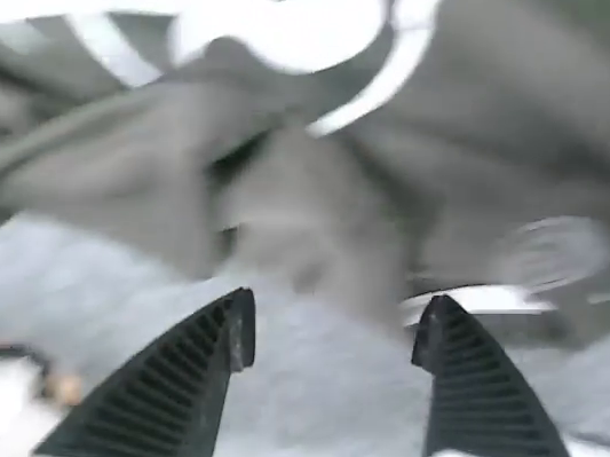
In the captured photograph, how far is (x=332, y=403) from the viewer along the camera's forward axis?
24.6cm

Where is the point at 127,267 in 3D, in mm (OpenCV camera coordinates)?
(-73, 16, 212)

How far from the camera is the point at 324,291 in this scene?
203 mm

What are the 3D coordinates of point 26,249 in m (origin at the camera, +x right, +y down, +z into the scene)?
(-0.115, 0.009, 0.210)

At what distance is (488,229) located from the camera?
0.19 meters

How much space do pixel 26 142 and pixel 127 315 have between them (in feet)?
0.28

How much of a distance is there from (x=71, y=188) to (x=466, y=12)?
0.15 m

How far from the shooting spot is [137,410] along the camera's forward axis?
0.290 feet

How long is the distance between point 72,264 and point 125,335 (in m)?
0.04

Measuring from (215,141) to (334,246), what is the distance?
0.188 feet

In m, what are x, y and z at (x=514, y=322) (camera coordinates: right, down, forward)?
(0.082, 0.037, 0.210)

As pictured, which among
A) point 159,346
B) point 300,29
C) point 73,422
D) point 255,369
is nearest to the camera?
point 73,422

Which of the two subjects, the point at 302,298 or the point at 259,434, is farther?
the point at 259,434

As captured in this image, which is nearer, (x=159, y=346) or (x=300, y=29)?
(x=159, y=346)

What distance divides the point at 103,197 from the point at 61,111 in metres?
0.03

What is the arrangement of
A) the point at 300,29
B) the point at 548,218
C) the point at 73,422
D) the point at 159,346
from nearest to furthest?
the point at 73,422 < the point at 159,346 < the point at 300,29 < the point at 548,218

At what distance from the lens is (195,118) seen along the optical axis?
172 millimetres

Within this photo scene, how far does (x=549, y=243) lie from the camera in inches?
7.50

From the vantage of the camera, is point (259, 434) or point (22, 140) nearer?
point (22, 140)

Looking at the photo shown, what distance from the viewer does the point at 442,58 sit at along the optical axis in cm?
15.9

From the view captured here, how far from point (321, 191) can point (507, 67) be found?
70 mm

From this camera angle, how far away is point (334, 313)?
217mm

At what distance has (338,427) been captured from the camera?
255 millimetres
